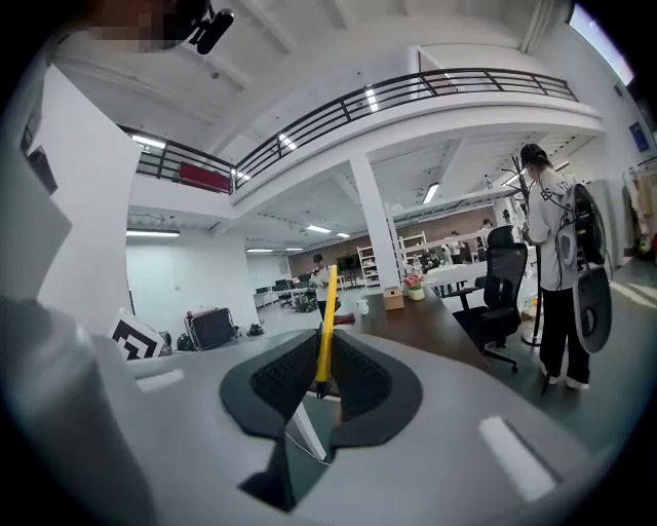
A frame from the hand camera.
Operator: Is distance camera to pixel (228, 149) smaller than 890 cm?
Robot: yes
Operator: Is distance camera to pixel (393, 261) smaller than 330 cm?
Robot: yes
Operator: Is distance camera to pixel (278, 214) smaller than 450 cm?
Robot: yes
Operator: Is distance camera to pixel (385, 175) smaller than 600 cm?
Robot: yes
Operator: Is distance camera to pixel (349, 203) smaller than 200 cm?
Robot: no
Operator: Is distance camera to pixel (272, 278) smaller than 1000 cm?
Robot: yes
